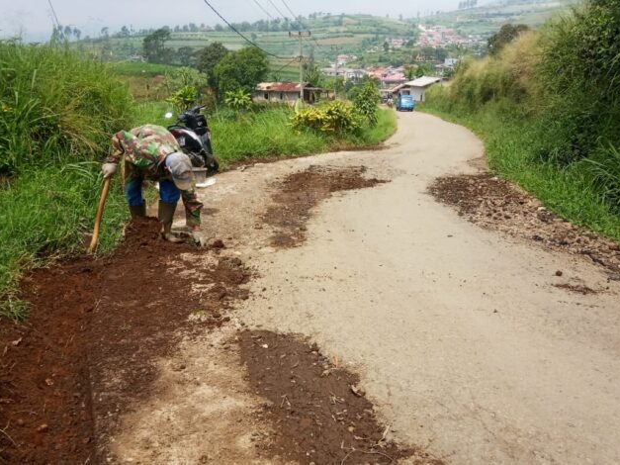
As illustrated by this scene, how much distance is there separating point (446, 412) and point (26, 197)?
416cm

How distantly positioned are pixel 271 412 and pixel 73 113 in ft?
15.6

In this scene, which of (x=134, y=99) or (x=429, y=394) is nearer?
(x=429, y=394)

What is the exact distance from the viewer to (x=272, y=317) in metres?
3.76

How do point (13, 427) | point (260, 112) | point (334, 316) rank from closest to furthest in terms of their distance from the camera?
point (13, 427)
point (334, 316)
point (260, 112)

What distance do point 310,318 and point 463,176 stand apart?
6.62 meters

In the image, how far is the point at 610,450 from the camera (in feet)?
8.37

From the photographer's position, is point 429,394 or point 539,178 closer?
point 429,394

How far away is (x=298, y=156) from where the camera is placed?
36.8ft

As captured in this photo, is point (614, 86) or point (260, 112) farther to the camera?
point (260, 112)

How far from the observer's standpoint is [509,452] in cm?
252

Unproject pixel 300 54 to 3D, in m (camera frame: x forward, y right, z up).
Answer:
(27.61, -0.54, 9.45)

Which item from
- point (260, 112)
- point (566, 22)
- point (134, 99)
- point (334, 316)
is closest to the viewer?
point (334, 316)

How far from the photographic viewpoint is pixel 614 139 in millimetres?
7508

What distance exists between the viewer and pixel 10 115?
5442 mm

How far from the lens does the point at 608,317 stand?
400 cm

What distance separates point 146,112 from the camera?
8373 millimetres

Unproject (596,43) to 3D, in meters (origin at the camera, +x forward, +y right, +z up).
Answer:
(8.34, 4.50, 2.97)

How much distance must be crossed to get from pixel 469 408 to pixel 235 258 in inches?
103

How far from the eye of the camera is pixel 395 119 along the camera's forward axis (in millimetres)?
28197

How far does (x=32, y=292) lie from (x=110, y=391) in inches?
58.9

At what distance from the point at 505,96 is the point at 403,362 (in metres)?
21.7

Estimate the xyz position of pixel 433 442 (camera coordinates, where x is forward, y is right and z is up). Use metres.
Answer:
(2.58, 0.61, -1.03)
